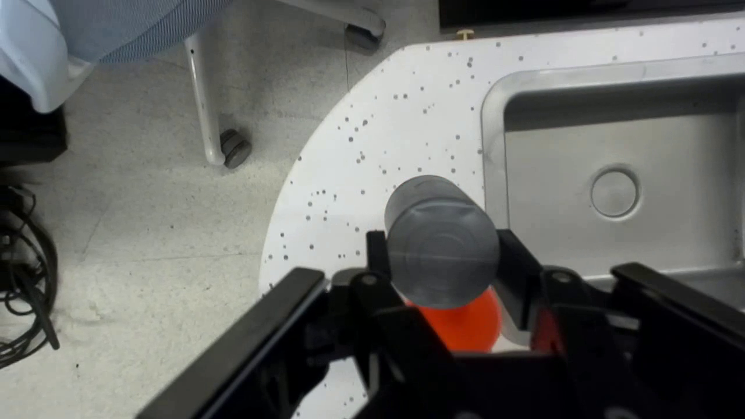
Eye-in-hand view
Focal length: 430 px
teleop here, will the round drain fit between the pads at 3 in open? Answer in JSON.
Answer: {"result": true}
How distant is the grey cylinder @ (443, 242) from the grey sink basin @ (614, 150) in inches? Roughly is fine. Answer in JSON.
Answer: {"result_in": 10}
